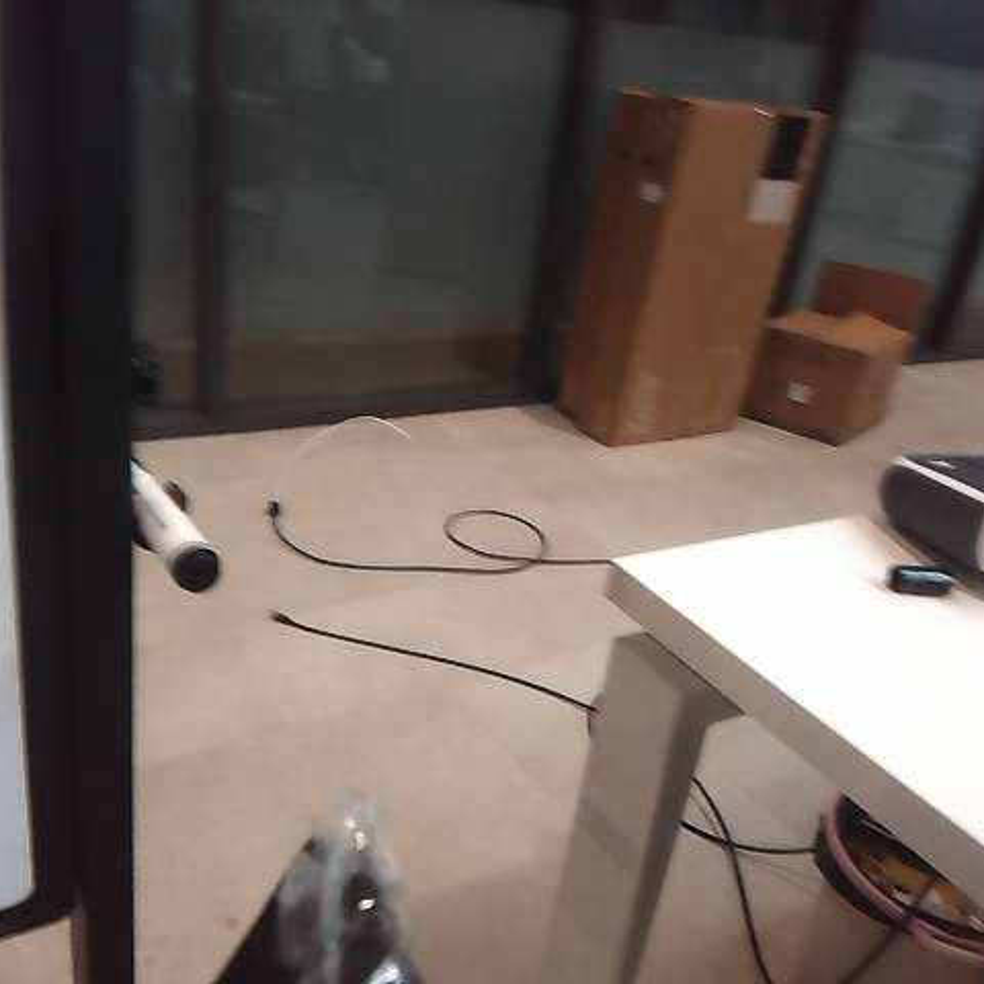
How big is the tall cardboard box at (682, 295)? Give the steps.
Real span ~ 95.2 cm
Endpoints: (653, 440), (722, 103)
Span in pixels = sqrt((722 - 653)**2 + (440 - 103)**2) = 344 px
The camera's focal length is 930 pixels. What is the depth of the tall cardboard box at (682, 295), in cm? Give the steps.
Depth = focal length * real span / span in pixels = 930 * 95.2 / 344 = 257.4 cm
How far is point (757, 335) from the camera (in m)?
2.878
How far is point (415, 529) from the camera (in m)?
2.161
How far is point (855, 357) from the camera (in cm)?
288.4
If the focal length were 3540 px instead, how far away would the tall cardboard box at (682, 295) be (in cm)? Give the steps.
Depth = focal length * real span / span in pixels = 3540 * 95.2 / 344 = 979.7 cm
